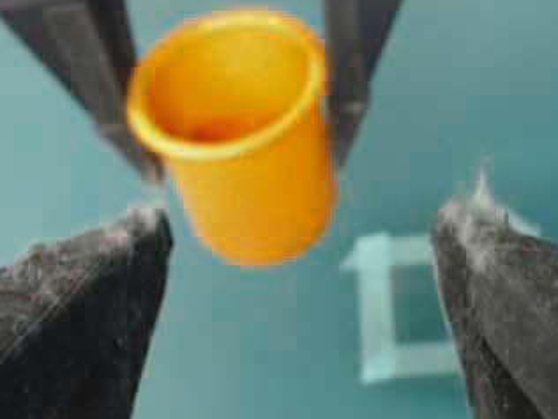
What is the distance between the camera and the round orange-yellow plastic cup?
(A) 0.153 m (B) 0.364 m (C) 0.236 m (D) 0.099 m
B
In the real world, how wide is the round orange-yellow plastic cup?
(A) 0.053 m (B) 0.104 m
A
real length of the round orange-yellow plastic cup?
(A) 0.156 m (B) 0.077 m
B
